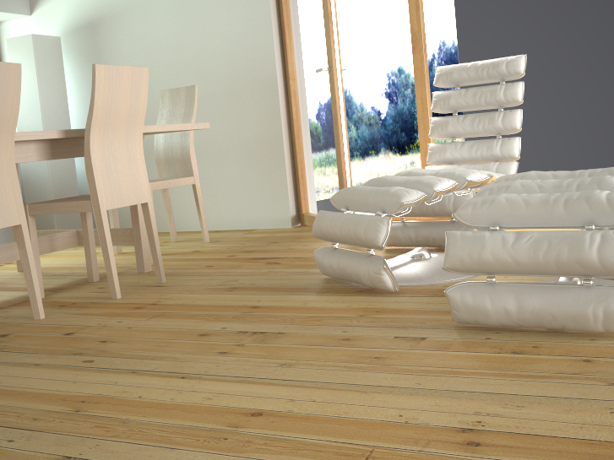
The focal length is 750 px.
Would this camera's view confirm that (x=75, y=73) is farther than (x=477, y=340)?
Yes

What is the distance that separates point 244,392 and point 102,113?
1.77 meters

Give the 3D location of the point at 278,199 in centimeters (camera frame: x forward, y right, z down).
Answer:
(523, -20, -21)

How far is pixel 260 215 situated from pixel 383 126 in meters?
22.5

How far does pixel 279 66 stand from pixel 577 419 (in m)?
3.93

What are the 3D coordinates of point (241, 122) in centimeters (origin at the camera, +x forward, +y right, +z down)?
(526, -46, -76)

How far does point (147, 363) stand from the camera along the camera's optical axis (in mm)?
2280

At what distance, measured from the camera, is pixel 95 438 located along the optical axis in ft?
5.67

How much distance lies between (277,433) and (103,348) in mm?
1051

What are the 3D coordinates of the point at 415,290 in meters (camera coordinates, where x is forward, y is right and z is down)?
(2.89, 0.42, 0.23)

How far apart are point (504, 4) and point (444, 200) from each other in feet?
5.28

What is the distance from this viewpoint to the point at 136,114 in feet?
11.3

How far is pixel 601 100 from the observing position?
170 inches

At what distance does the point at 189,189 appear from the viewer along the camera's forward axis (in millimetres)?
5550

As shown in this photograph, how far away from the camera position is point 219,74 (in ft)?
17.3

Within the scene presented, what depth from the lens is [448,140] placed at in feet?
15.6

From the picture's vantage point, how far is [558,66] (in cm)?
439

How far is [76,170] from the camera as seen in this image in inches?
237

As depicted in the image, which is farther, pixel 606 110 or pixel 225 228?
pixel 225 228

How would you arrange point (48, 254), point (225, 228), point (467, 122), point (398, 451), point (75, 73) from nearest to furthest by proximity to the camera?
point (398, 451), point (467, 122), point (48, 254), point (225, 228), point (75, 73)

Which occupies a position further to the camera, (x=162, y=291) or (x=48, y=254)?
(x=48, y=254)

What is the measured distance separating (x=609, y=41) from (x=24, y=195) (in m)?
4.25

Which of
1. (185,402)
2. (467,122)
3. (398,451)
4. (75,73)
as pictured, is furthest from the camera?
(75,73)
